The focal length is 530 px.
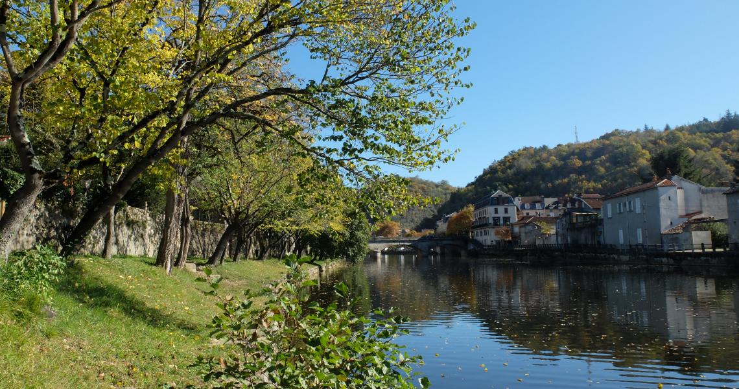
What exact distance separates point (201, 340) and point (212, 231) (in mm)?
28601

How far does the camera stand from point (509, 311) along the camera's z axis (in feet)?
73.2

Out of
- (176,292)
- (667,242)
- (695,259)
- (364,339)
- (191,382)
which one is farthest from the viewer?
(667,242)

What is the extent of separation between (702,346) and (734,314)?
625 centimetres

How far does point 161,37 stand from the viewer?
1207 centimetres

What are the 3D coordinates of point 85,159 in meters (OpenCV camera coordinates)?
(-5.47, -0.67, 10.14)

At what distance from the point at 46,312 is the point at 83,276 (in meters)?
4.30

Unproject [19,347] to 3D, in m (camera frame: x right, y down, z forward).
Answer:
(-4.23, 1.84, 6.36)

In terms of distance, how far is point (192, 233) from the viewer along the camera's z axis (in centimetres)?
3422

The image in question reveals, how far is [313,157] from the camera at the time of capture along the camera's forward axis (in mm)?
10359

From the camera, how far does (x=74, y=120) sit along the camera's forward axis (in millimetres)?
10734

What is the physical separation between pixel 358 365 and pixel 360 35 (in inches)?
282

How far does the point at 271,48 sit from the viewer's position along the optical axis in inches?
467

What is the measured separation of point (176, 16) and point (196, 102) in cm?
425

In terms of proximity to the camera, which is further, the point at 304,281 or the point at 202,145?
the point at 202,145

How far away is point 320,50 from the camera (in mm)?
10797

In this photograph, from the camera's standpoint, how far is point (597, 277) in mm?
37469

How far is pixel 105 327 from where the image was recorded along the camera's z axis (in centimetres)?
899

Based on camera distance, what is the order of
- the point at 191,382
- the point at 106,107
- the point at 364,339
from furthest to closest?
1. the point at 106,107
2. the point at 191,382
3. the point at 364,339

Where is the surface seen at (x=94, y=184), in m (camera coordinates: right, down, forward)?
(-10.75, -0.39, 20.61)

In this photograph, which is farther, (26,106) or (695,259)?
(695,259)

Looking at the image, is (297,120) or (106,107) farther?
(297,120)

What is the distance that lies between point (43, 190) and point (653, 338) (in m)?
16.3
